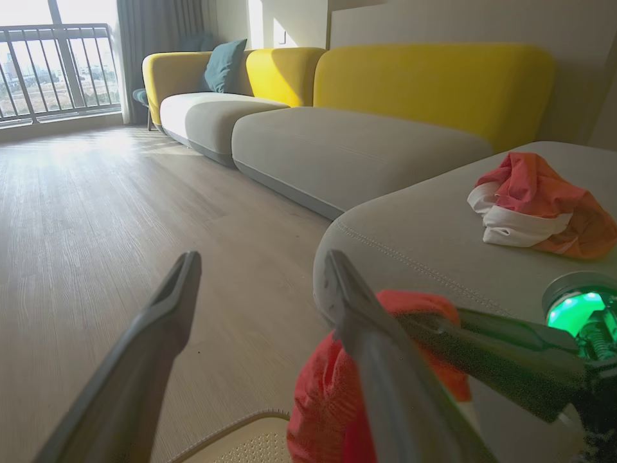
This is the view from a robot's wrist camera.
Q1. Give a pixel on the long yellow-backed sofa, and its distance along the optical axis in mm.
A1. (352, 128), 1256 mm

